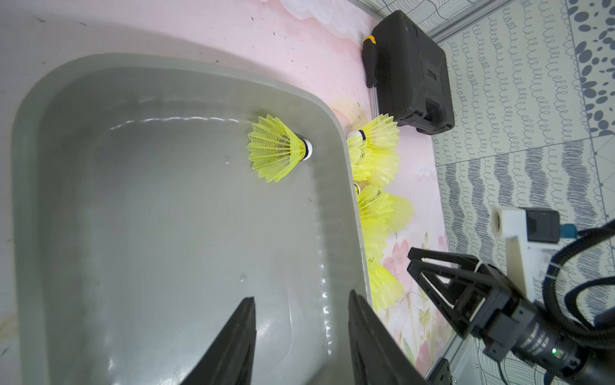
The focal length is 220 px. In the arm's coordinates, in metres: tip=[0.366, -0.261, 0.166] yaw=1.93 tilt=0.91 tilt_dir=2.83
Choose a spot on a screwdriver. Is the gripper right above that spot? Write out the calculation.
Screwdriver: at (369, 63)
Going straight down, the gripper lands at: (209, 269)
Error right in the image ≈ 0.253 m
Error up in the image ≈ 0.321 m
Image right, in the arm's axes = (cos(yaw), sin(yaw)) = (cos(1.93), sin(1.93)) = (-0.352, 0.936)
Image up, in the arm's axes = (-sin(yaw), cos(yaw)) = (-0.936, -0.352)
Move = error right × image right + error up × image up = 0.253 × (-0.352, 0.936) + 0.321 × (-0.936, -0.352) = (-0.390, 0.124) m
Goal = tip + move = (0.366, -0.261) + (-0.390, 0.124) = (-0.024, -0.137) m
Distance to move = √((-0.390)² + 0.124²) = 0.409 m
Lined up (within 0.02 m)? 0.409 ≥ 0.02, so no
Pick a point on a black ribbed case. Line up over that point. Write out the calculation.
Black ribbed case: at (412, 66)
Going straight down, the gripper lands at: (209, 269)
Error right in the image ≈ 0.314 m
Error up in the image ≈ 0.313 m
Image right, in the arm's axes = (cos(yaw), sin(yaw)) = (cos(1.93), sin(1.93)) = (-0.352, 0.936)
Image up, in the arm's axes = (-sin(yaw), cos(yaw)) = (-0.936, -0.352)
Move = error right × image right + error up × image up = 0.314 × (-0.352, 0.936) + 0.313 × (-0.936, -0.352) = (-0.403, 0.184) m
Goal = tip + move = (0.366, -0.261) + (-0.403, 0.184) = (-0.037, -0.077) m
Distance to move = √((-0.403)² + 0.184²) = 0.443 m
Lined up already (within 0.02 m)? 0.443 ≥ 0.02, so no
